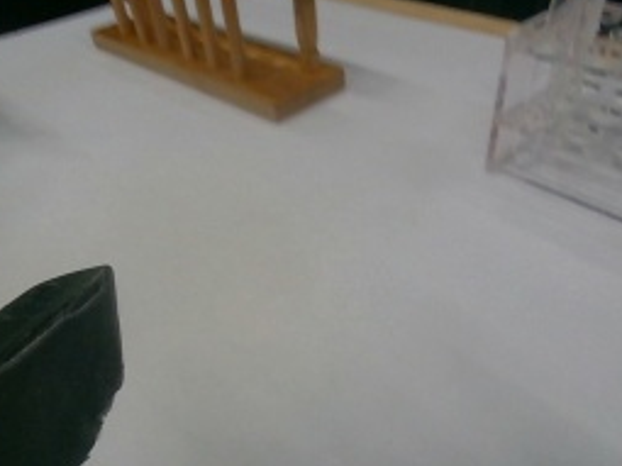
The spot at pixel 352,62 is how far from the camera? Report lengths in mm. around 418mm
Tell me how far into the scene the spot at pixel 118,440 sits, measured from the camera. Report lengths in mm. around 176mm
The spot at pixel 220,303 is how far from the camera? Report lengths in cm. around 22.4cm
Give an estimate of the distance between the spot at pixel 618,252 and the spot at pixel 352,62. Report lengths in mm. around 257mm
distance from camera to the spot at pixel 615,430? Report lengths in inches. around 6.5in
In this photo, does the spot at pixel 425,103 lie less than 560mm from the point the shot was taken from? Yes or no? yes
